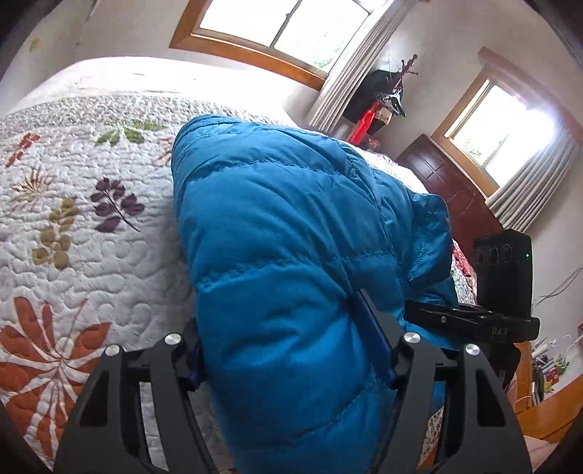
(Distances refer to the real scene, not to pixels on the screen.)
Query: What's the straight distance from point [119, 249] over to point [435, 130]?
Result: approx. 2979 mm
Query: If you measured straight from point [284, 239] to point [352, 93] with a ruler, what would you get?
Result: approx. 2327 mm
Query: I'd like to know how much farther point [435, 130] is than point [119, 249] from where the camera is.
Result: approx. 1893 mm
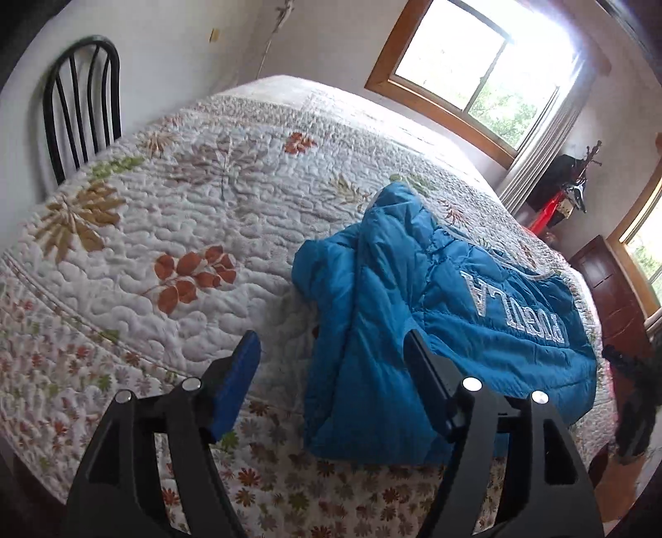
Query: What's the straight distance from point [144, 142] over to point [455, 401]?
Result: approx. 475 mm
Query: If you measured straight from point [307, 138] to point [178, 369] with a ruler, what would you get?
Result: approx. 435 mm
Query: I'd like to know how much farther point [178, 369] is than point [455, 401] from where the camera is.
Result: approx. 73 mm
